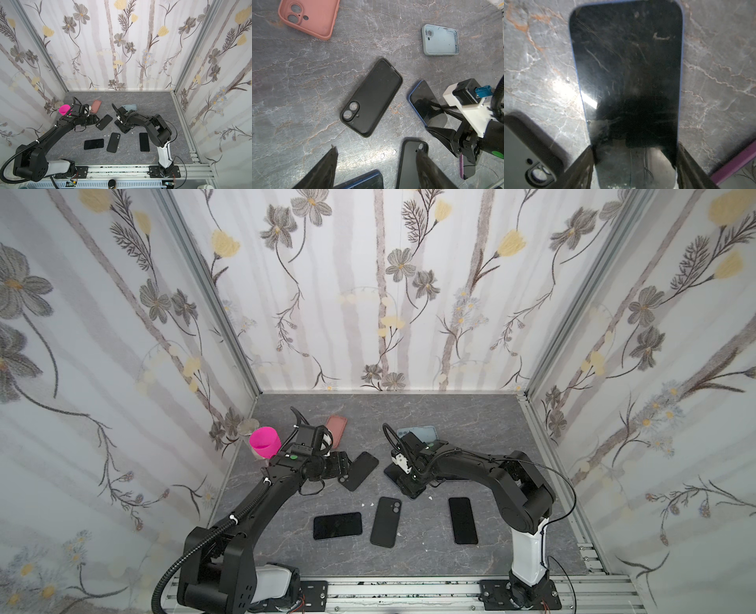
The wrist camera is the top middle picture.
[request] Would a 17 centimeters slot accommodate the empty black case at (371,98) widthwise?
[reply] yes
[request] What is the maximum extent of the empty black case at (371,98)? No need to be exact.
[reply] 15 centimeters
